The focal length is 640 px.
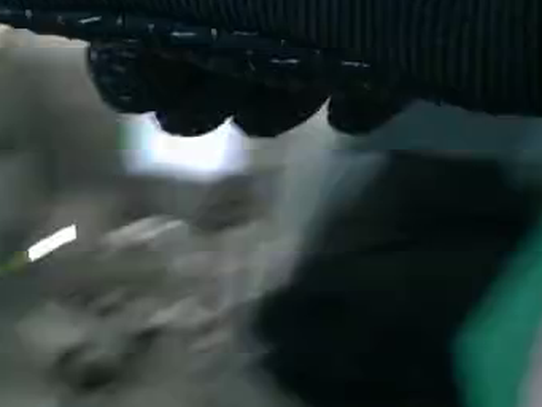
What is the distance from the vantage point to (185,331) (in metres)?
4.505

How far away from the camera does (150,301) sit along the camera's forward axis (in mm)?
4533

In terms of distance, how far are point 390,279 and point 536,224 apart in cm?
36.2

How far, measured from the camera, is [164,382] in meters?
4.420

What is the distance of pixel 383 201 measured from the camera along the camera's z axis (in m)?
1.341

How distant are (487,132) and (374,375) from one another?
93.2 cm

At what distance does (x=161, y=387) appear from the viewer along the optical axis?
4404 millimetres

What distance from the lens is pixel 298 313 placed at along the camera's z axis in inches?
52.80

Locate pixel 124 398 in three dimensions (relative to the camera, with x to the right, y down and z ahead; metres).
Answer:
(-1.021, 1.360, 4.369)

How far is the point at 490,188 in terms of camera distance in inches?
54.89

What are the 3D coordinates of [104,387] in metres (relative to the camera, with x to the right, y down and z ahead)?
(-1.166, 1.284, 4.358)

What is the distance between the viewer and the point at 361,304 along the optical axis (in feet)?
4.079

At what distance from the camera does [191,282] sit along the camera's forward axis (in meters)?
4.493

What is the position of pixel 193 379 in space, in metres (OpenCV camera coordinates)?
(-0.549, 1.228, 4.436)
